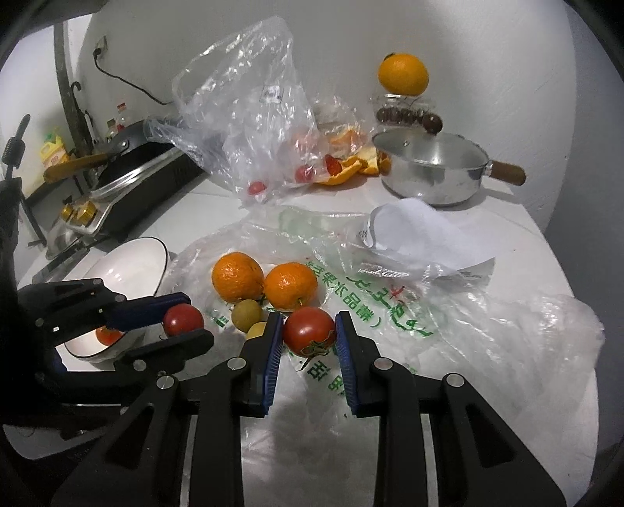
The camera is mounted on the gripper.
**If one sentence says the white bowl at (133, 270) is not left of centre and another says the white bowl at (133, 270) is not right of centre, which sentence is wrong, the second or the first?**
the first

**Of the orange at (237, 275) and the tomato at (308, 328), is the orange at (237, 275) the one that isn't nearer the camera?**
yes

